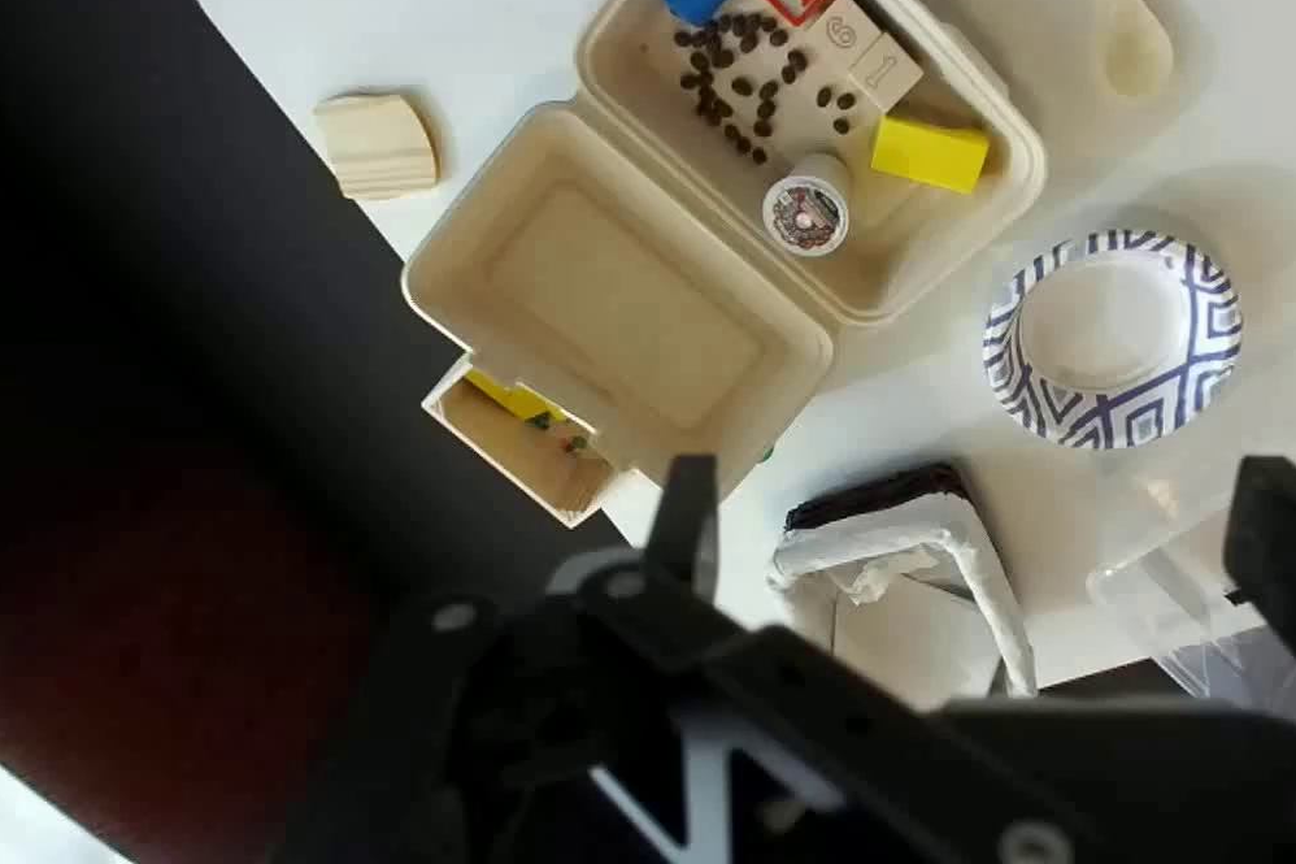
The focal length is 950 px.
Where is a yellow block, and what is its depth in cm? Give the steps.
Location: (931, 153)
Endpoints: (875, 138), (982, 164)
Size in pixels = √((982 − 875)² + (164 − 138)²) = 110 px
Physical size ≈ 6.2 cm
Distance from the camera = focal length × physical size / size in pixels = 950 × 6.2 / 110 = 53.5 cm
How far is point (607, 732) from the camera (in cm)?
11.5
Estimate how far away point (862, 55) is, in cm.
50.7
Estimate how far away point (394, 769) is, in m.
0.09
